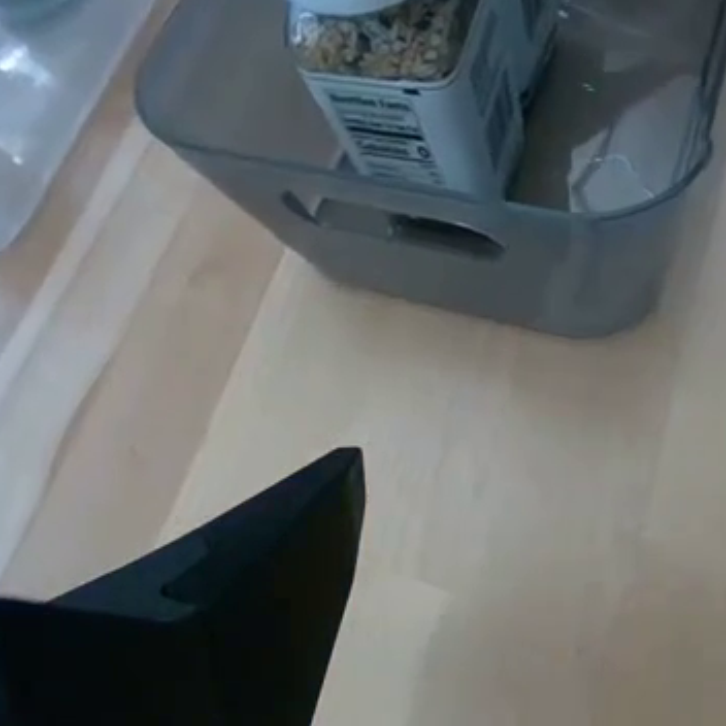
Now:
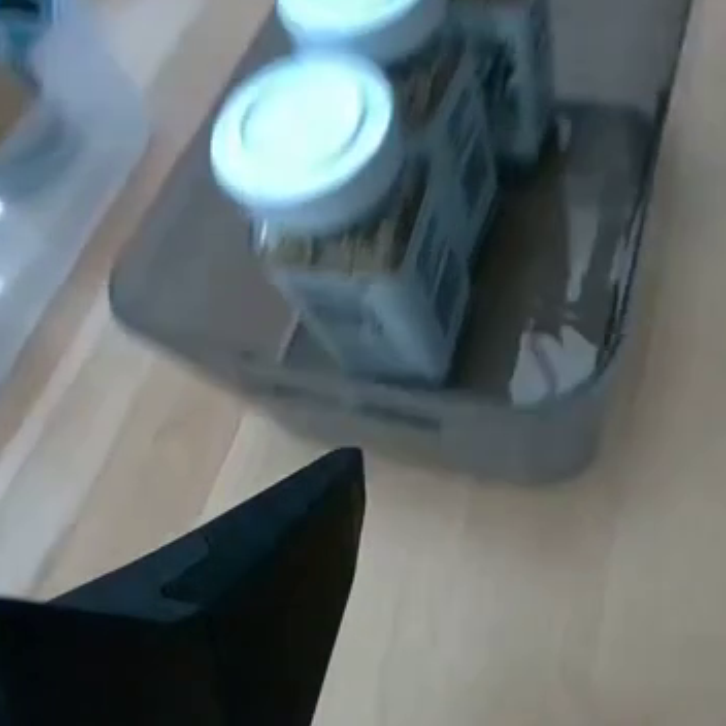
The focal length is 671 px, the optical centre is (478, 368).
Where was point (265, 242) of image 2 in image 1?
[301, 31]
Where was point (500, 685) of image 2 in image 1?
[545, 534]
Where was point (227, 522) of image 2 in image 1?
on the gripper
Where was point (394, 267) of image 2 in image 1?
[447, 73]
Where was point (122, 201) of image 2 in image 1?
[143, 36]
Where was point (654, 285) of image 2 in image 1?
out of view
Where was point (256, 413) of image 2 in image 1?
[294, 252]
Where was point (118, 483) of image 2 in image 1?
[150, 328]
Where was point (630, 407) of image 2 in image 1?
[694, 256]
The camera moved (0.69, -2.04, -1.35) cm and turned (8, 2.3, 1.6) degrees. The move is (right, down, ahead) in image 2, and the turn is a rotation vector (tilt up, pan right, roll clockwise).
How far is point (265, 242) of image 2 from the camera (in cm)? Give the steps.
Match in image 1: (301, 31)
Lens distortion: small
Corrected for the turn = (301, 31) rotated by (-8, -2.3, -1.6) degrees = (275, 143)
Disparity in y = 143 - 242 = -99 px
Pixels from centre = 143 - 368 = -225 px
Depth = (focal length × move down - pixels from centre × move ahead) / disparity = (671 × (-2.04) - (-225) × (-1.35)) / (-99) = (-1368.84 - 303.75) / (-99) = -1672.59 / (-99) = 16.9 cm
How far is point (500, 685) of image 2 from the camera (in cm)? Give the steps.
Match in image 1: (545, 534)
Lens distortion: small
Corrected for the turn = (545, 534) rotated by (-8, -2.3, -1.6) degrees = (526, 635)
Disparity in y = 635 - 685 = -50 px
Pixels from centre = 635 - 368 = 267 px
Depth = (focal length × move down - pixels from centre × move ahead) / disparity = (671 × (-2.04) - 267 × (-1.35)) / (-50) = (-1368.84 - (-360.45)) / (-50) = -1008.39 / (-50) = 20.2 cm
